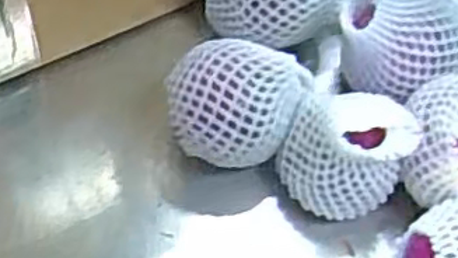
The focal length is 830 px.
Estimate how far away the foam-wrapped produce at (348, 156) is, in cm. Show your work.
Edge pixels: (279, 148), (418, 147)
Real span ≈ 8.7 cm
Span in pixels = sqrt((418 - 279)^2 + (148 - 147)^2) = 139 px
Distance = focal length * real span / span in pixels = 830 * 8.7 / 139 = 51.9 cm
